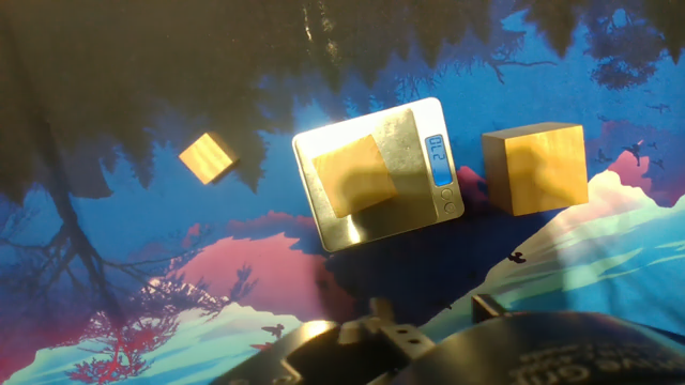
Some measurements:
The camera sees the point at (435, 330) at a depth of 44.9 cm.
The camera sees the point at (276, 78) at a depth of 39.9 cm.
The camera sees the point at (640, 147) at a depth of 42.5 cm.
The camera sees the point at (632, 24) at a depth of 40.4 cm.
